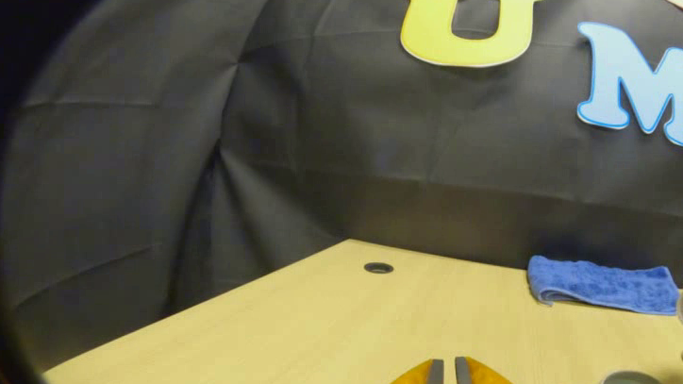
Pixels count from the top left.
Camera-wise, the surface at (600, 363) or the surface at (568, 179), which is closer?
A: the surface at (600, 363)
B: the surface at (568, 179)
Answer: A
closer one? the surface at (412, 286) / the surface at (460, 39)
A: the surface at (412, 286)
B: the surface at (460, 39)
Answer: A
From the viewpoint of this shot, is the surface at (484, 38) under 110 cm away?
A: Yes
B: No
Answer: A
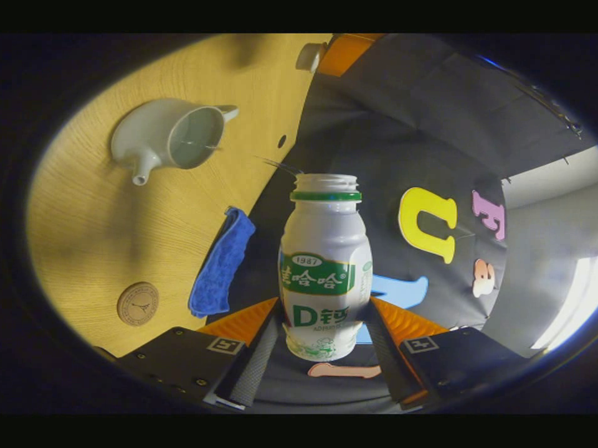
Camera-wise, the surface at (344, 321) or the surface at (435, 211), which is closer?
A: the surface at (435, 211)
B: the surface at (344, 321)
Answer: B
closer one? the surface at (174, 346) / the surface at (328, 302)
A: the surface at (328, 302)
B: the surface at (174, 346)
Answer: B
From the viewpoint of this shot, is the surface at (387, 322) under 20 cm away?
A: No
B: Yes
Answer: B
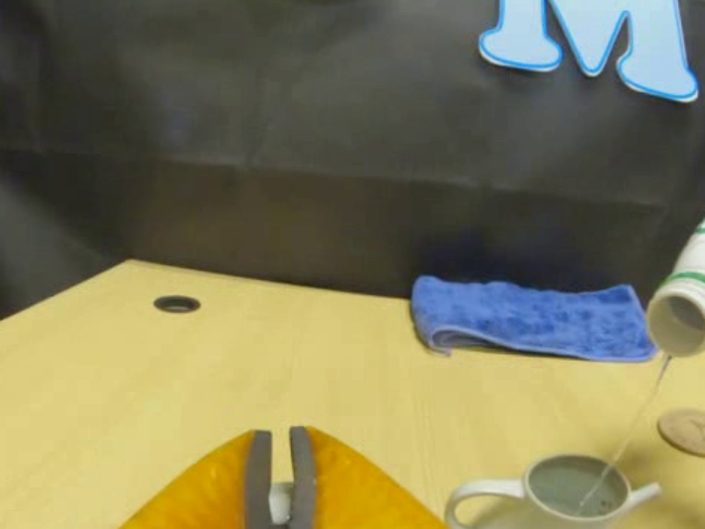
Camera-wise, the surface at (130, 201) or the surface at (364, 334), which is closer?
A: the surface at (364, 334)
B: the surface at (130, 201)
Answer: A
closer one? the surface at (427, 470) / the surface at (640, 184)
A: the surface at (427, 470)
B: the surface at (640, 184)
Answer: A
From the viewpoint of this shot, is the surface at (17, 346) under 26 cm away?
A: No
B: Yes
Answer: A
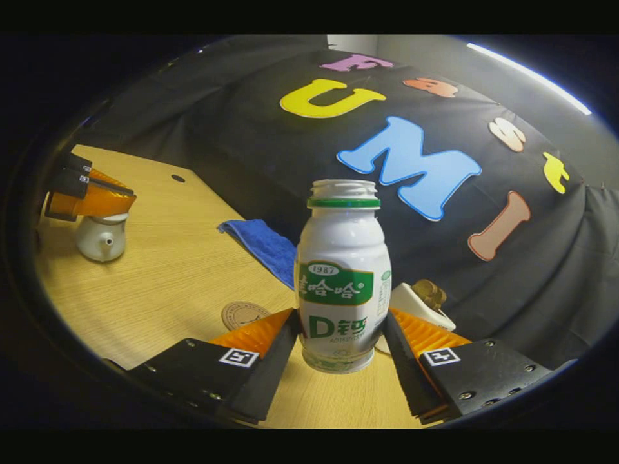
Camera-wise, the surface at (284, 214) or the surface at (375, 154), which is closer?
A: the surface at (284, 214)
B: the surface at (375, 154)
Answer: B
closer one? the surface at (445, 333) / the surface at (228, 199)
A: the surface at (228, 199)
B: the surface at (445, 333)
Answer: B
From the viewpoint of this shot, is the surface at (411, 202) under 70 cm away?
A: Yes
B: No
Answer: A
